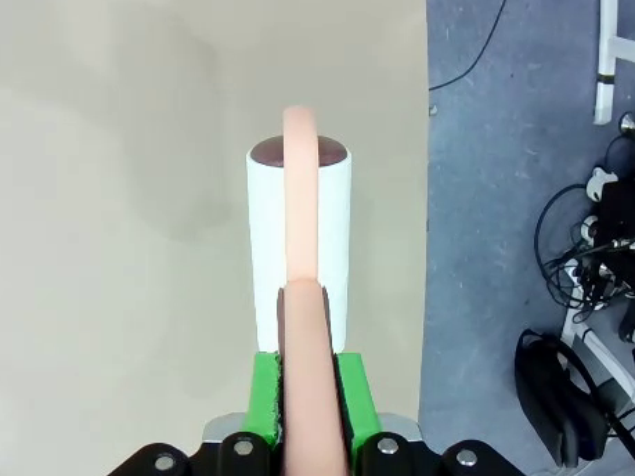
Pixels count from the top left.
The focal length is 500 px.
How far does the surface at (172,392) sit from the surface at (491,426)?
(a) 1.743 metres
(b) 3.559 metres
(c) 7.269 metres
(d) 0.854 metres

a

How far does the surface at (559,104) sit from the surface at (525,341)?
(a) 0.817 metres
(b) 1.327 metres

a

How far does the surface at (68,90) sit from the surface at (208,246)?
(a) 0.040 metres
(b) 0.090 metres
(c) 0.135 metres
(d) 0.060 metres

c

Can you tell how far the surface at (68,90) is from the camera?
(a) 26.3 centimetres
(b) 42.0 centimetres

a

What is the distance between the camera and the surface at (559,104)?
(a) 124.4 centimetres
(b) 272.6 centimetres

a

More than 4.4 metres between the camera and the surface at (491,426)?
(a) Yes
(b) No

b

